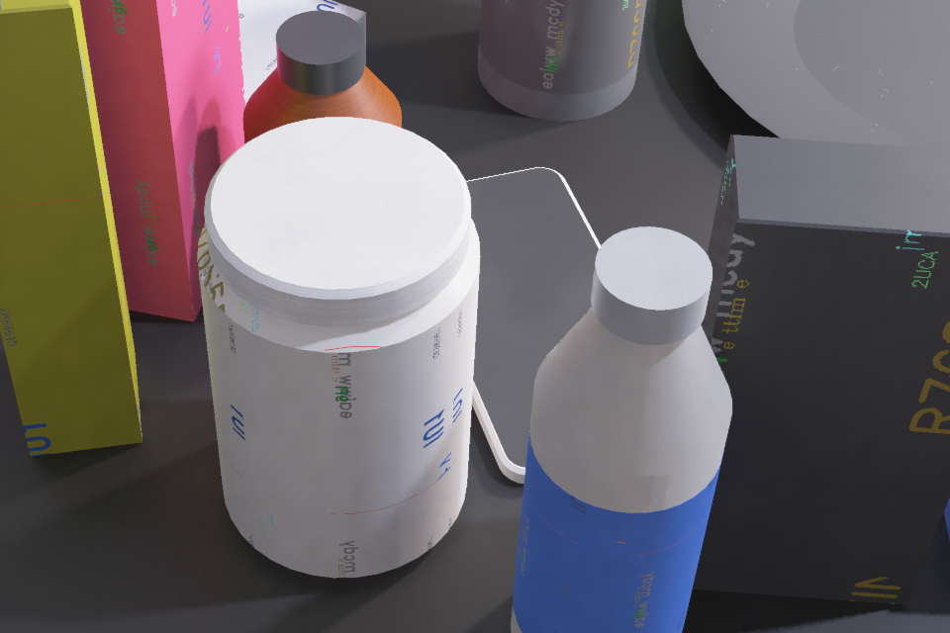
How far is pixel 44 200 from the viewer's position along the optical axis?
0.513 meters

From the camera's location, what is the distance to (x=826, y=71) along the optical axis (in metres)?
0.755

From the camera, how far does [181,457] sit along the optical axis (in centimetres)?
59.9

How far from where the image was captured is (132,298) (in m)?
0.640

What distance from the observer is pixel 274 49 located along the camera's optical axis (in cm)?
71.0

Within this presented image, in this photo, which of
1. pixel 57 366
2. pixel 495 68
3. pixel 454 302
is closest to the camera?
pixel 454 302

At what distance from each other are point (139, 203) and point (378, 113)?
90 mm

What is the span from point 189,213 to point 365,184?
0.435 ft

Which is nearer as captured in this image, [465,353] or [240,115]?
[465,353]

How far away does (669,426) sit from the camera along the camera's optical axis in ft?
1.475

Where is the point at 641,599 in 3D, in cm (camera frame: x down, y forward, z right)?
(8.2, 49.8, 4.9)

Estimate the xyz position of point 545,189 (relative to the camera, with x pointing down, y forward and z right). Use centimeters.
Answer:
(-5.1, 68.9, 2.8)

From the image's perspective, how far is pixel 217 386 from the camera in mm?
524

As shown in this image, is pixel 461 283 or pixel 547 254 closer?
pixel 461 283

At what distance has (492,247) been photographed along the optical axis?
665 mm

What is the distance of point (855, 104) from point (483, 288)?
0.202 metres

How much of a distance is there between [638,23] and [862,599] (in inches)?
10.65
